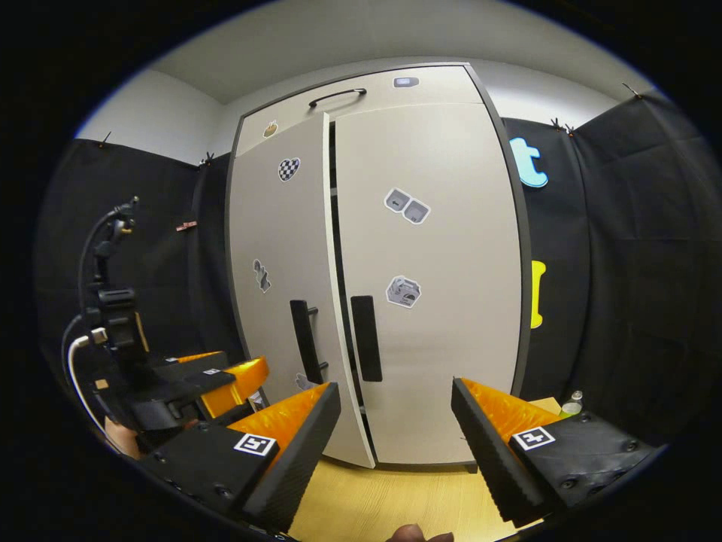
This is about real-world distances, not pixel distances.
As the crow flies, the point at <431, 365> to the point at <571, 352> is 104.7 centimetres.
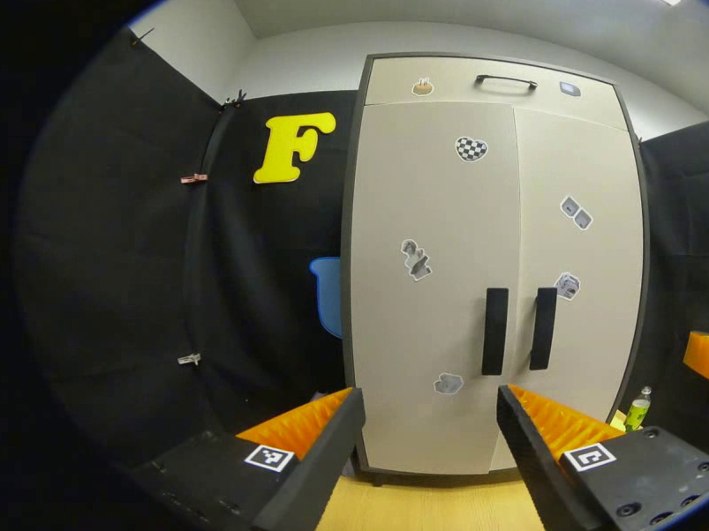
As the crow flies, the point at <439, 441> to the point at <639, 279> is 47.8 centimetres.
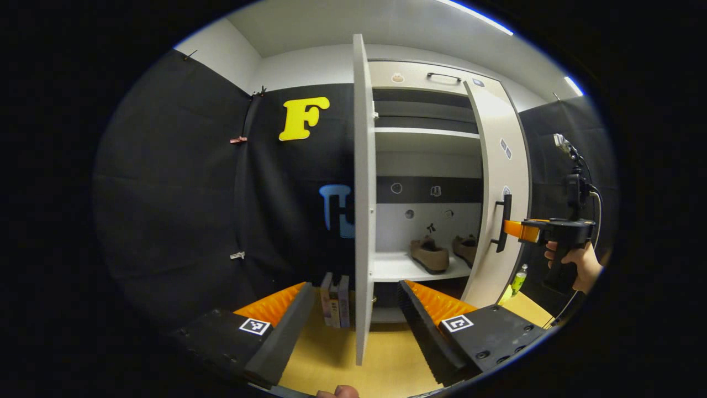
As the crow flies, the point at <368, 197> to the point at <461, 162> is 67.3 centimetres.
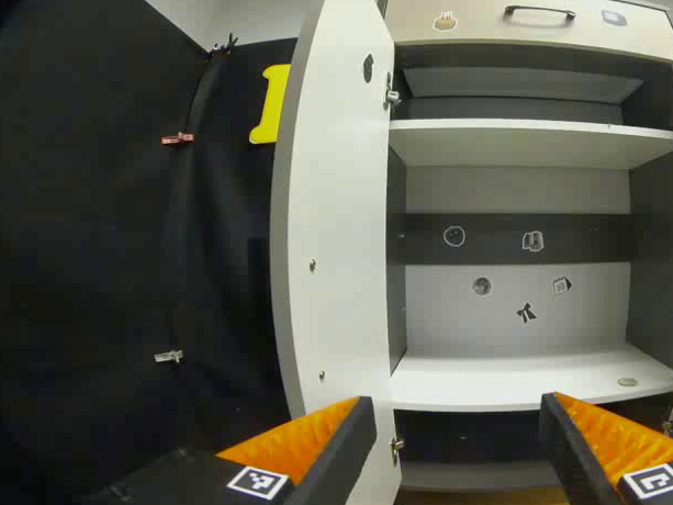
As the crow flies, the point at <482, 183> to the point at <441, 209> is 10.5 centimetres.
